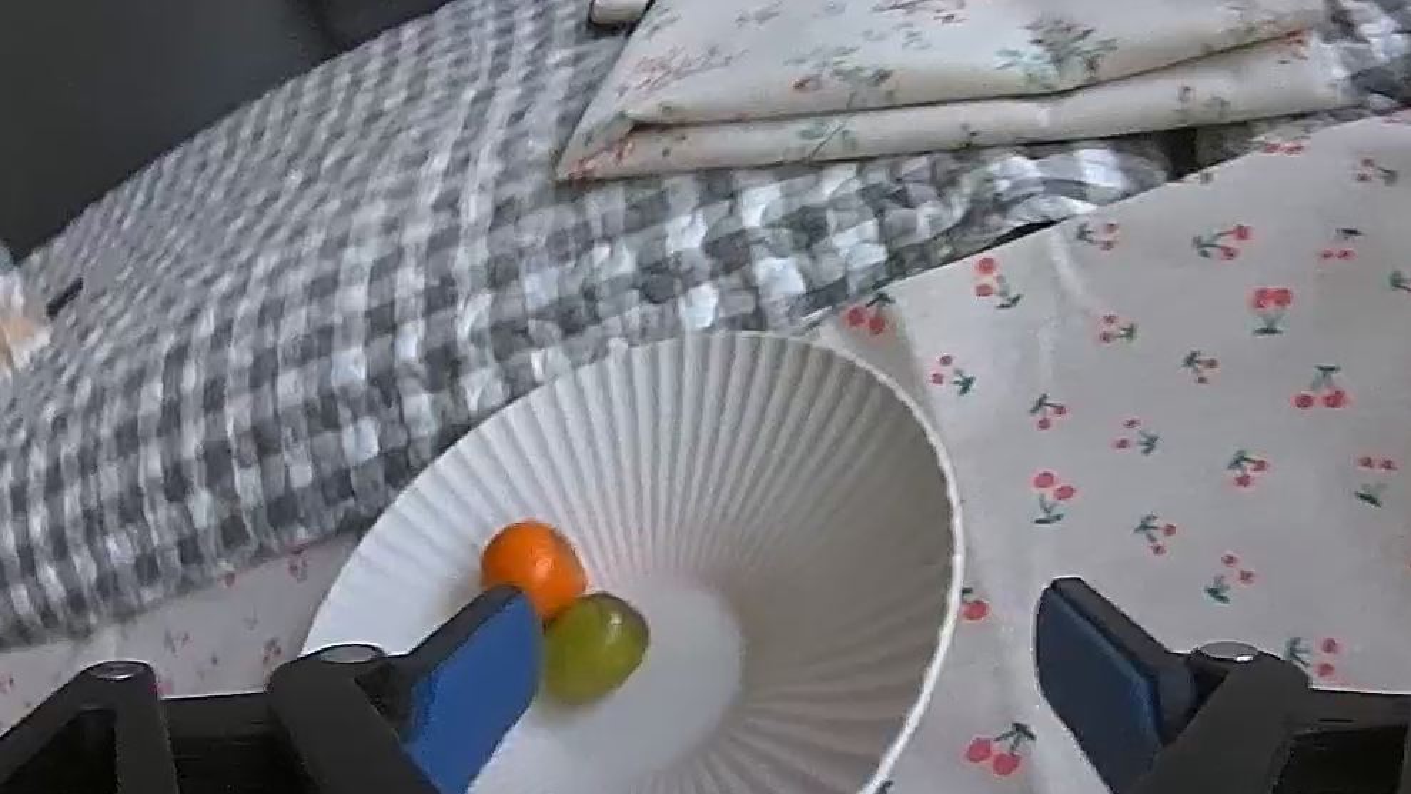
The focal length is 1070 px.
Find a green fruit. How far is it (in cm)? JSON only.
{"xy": [592, 643], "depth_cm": 29.5}
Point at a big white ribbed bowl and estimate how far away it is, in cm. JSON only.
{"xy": [752, 489], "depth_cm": 32.2}
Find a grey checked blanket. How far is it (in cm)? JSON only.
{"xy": [324, 289], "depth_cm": 45.3}
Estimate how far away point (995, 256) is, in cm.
34.6
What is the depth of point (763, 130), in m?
0.401
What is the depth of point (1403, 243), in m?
0.280
